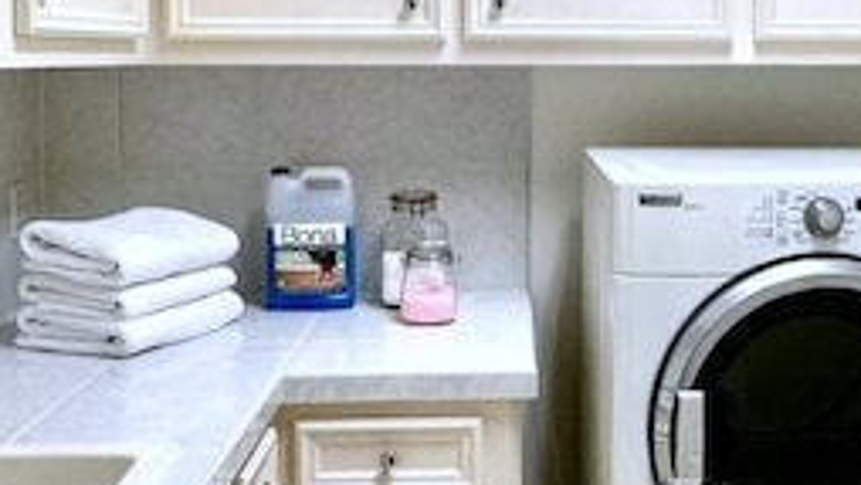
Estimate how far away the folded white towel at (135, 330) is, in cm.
218.6
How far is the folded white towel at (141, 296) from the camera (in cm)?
219.1
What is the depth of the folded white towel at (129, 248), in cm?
220.7
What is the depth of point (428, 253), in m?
2.431
